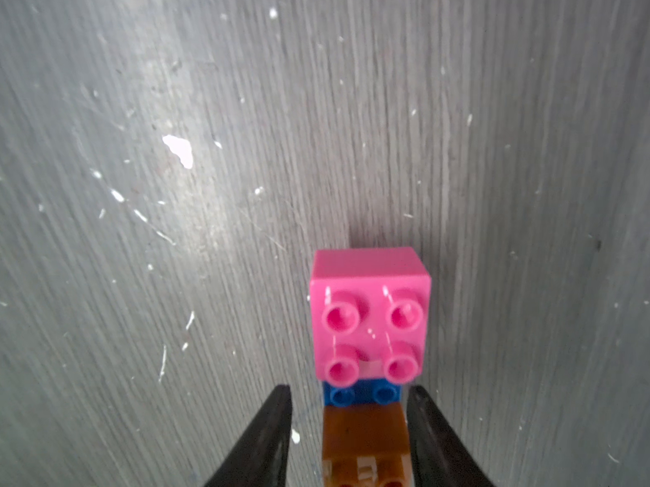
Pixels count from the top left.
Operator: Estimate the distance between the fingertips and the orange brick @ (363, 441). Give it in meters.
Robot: 0.011 m.
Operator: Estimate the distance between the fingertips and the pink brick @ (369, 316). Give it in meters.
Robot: 0.038 m.
